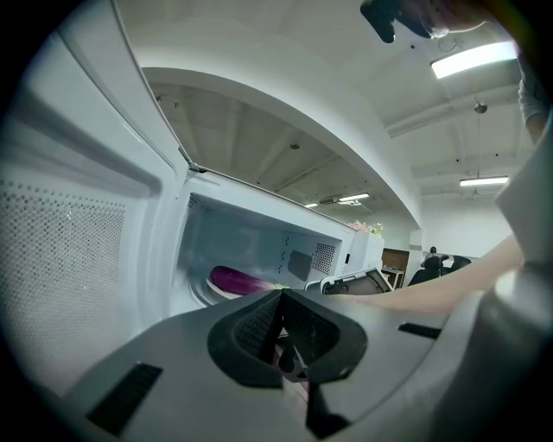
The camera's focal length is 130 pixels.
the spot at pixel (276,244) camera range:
0.47 metres
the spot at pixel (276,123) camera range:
2.37 metres
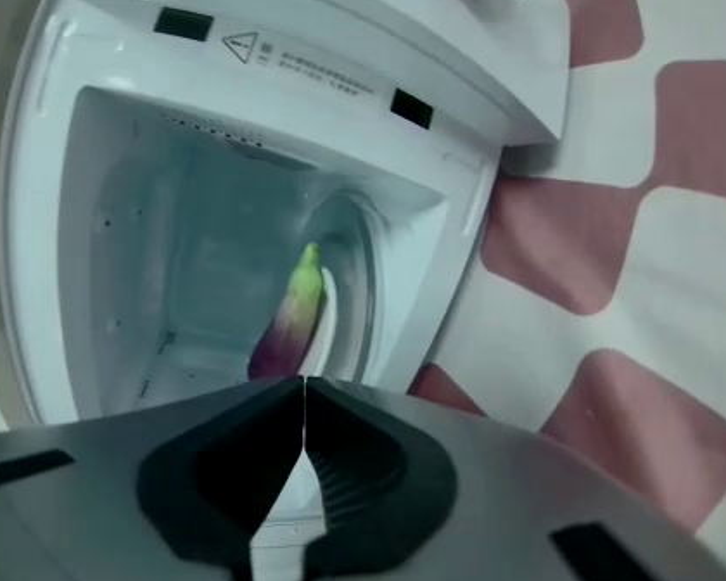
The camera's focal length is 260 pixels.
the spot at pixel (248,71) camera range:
0.07 metres
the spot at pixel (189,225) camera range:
0.29 metres
